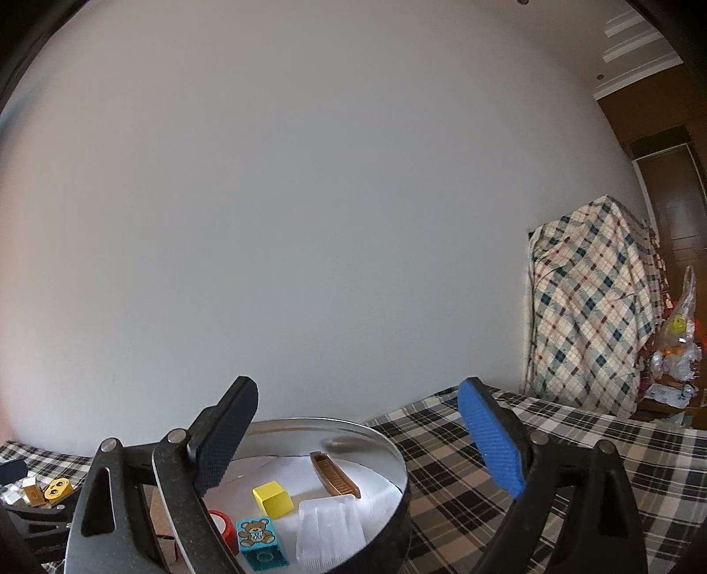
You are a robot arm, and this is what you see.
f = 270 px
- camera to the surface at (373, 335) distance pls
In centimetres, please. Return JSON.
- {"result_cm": 41.0}
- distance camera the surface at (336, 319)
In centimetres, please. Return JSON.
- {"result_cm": 39.3}
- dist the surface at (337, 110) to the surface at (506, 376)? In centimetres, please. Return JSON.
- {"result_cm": 61.8}
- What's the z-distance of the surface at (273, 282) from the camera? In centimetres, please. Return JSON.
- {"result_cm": 36.5}
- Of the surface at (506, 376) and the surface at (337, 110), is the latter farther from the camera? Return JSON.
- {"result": false}
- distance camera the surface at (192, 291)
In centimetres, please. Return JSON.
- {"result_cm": 32.9}
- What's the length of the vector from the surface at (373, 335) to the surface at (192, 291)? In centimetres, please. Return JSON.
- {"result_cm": 27.2}
